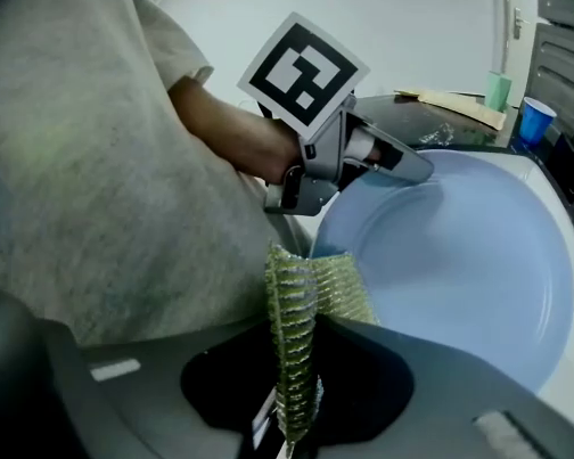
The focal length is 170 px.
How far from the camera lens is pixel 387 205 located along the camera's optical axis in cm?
17.7

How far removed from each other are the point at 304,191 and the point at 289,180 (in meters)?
0.019

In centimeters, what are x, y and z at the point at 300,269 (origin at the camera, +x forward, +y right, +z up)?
(9.0, 0.7, -2.1)

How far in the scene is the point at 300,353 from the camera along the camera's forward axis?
76 millimetres

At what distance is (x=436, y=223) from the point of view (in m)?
0.150

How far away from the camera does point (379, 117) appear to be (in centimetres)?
31.1

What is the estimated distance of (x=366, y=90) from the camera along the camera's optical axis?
1.413 m

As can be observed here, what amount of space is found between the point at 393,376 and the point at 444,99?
0.523 m

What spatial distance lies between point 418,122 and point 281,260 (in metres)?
0.386

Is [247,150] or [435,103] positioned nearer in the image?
[247,150]

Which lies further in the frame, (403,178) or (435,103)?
(435,103)

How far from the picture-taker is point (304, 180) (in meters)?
0.151

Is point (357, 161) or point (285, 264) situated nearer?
point (285, 264)

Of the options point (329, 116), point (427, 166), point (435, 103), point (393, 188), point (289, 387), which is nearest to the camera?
point (289, 387)

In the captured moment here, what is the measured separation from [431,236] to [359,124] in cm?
14.3

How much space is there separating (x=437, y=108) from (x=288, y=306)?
496 mm

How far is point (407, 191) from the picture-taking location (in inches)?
6.53

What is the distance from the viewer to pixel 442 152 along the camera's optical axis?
0.420ft

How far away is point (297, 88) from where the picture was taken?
91mm

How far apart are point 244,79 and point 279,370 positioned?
17.4 centimetres

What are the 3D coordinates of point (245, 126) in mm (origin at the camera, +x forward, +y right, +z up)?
(141, -39, 92)

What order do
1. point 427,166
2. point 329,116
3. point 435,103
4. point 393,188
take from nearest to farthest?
point 329,116, point 427,166, point 393,188, point 435,103

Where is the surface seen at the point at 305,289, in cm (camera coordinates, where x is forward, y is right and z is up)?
(8.8, 1.0, -3.2)
